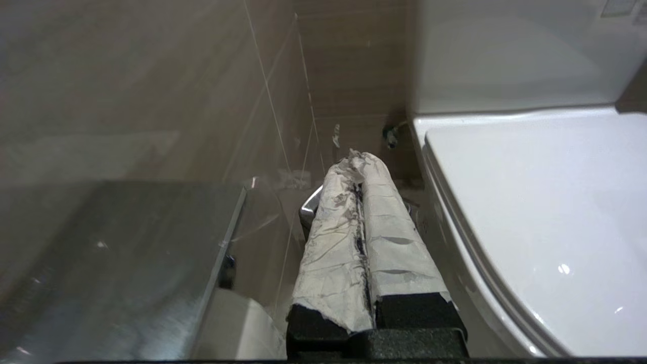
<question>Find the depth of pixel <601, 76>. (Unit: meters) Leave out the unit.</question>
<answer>0.597</answer>
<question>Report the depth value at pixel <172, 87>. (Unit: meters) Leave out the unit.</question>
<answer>0.308</answer>
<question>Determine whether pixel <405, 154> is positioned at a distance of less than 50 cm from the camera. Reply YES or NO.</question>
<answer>NO</answer>
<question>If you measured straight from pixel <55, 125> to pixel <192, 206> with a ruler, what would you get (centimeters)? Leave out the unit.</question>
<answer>9.2</answer>
